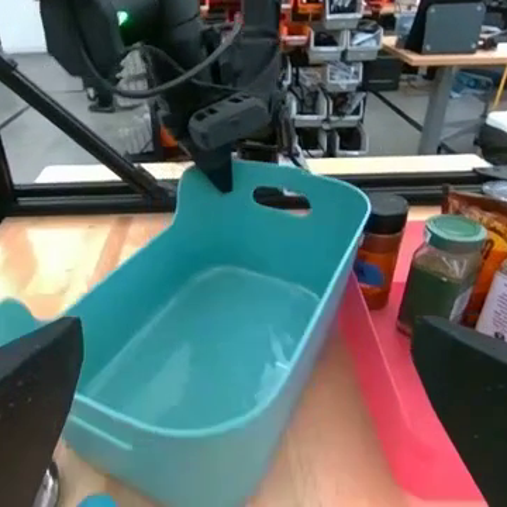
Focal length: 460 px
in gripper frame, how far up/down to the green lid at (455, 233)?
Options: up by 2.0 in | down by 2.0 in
down by 2.0 in
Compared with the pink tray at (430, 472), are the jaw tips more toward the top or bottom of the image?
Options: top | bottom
top
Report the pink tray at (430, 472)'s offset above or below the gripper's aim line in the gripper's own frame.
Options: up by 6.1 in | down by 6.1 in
down by 6.1 in
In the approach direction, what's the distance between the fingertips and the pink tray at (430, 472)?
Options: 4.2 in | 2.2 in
4.2 in
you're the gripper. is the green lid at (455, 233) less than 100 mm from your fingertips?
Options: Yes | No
No
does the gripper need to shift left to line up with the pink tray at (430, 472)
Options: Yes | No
No
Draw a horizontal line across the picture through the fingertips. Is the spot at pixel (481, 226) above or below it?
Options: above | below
above
